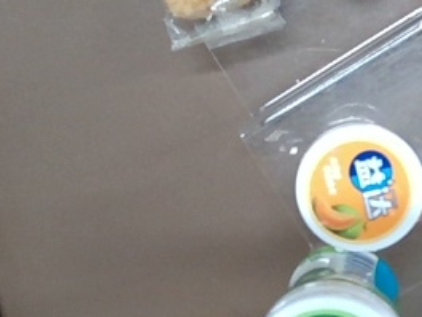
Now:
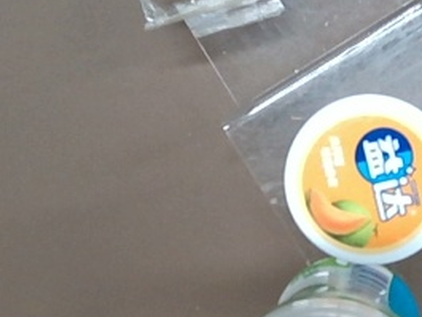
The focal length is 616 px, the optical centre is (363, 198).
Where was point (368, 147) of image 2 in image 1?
[359, 165]
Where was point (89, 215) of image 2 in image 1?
[121, 201]
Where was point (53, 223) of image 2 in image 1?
[89, 208]
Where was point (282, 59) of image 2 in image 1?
[285, 68]
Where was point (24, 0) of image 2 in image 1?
[60, 16]
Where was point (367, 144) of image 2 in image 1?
[357, 162]
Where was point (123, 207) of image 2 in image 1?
[149, 195]
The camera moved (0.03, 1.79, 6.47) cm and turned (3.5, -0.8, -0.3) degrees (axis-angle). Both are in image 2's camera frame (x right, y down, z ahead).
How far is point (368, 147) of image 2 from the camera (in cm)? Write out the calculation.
In image 1: (359, 165)
Lens distortion: small
With the camera's turn undone = (359, 165) rotated by (-3.5, 0.8, 0.3) degrees = (368, 203)
Shift in y = 203 - 147 = 56 px
Pixels from centre = 203 - 198 = 5 px
Depth = (focal length * move down - pixels from centre * move ahead) / shift = (616 * 1.79 - 5 * 6.47) / 56 = (1102.64 - 32.35) / 56 = 1070.29 / 56 = 19.1 cm
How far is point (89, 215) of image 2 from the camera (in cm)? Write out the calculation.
In image 1: (121, 201)
Lens distortion: small
With the camera's turn undone = (121, 201) rotated by (-3.5, 0.8, 0.3) degrees = (130, 237)
Shift in x = 130 - 89 = 41 px
Pixels from centre = 130 - 363 = -233 px
Depth = (focal length * move right - pixels from centre * move ahead) / shift = (616 * 0.03 - (-233) * 6.47) / 41 = (18.48 - (-1507.51)) / 41 = 1525.99 / 41 = 37.2 cm
